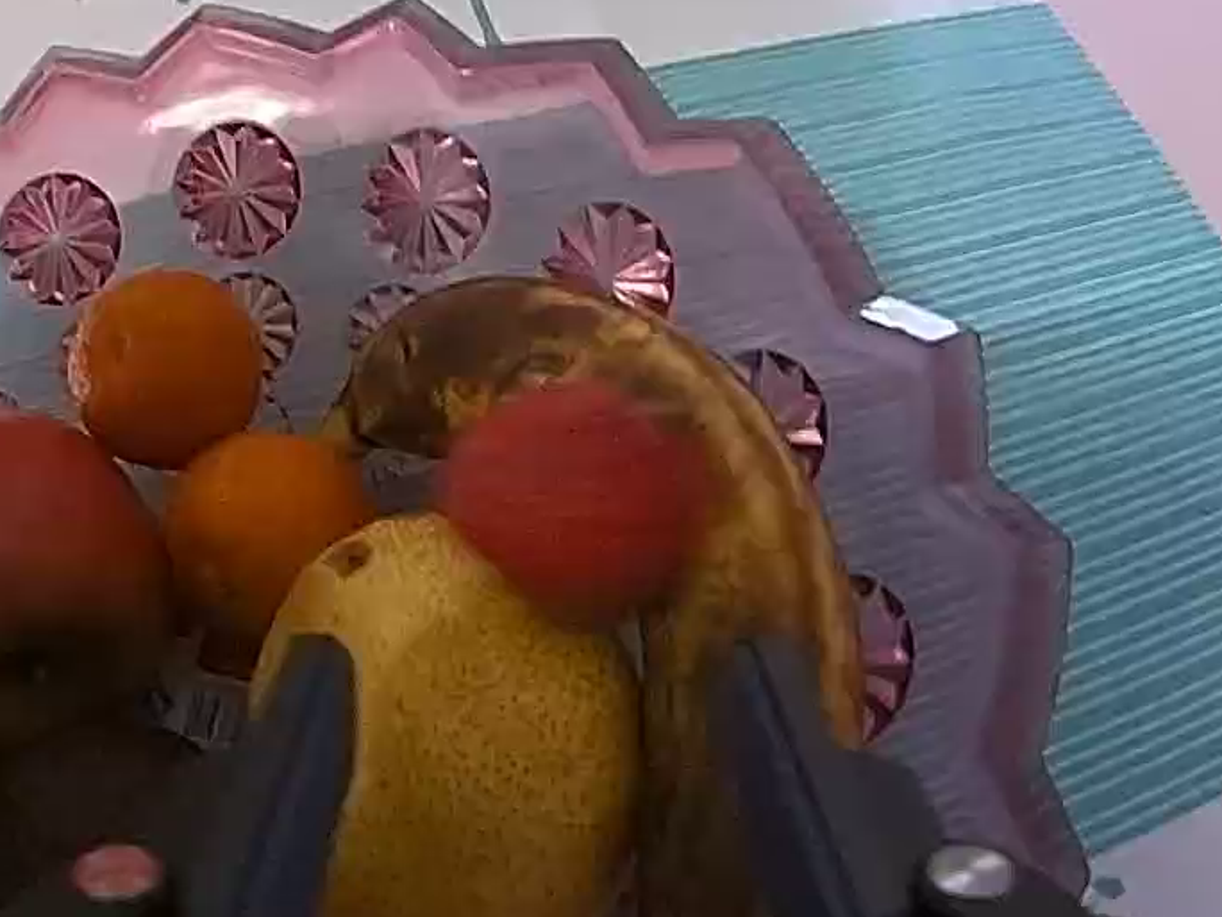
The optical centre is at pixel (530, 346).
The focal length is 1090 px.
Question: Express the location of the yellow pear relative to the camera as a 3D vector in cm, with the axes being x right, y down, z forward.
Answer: (-0.7, 4.9, 13.4)

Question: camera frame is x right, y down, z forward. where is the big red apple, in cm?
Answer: (-8.8, 3.0, 16.3)

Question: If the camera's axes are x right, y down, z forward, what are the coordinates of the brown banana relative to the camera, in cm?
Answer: (2.5, 0.8, 15.4)

